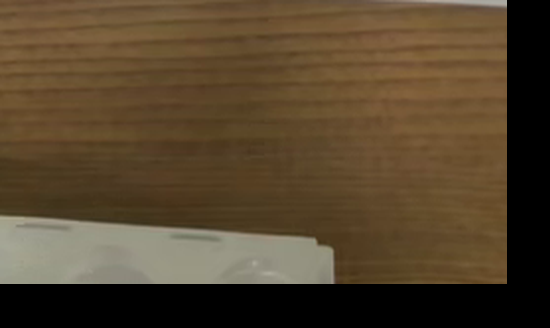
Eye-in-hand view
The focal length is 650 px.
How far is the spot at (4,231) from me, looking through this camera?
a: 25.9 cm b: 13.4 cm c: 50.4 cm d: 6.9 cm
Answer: b
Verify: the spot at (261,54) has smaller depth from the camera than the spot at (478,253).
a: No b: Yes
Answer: a
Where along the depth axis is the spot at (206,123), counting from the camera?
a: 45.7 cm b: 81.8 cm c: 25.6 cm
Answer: c
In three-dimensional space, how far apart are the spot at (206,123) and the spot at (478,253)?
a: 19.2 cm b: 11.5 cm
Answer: b
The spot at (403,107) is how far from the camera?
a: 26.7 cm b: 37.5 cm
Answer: a
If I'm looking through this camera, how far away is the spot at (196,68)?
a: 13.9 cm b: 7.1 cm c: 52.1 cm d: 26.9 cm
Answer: d
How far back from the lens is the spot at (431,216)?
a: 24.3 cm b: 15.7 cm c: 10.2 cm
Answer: a
